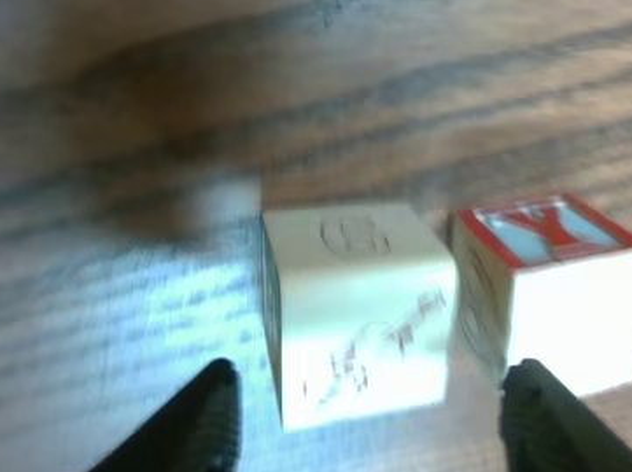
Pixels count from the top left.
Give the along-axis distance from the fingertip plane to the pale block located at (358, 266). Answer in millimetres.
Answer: approx. 7 millimeters
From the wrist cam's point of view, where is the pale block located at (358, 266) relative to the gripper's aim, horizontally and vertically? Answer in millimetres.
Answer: left 1 millimeter, up 20 millimeters
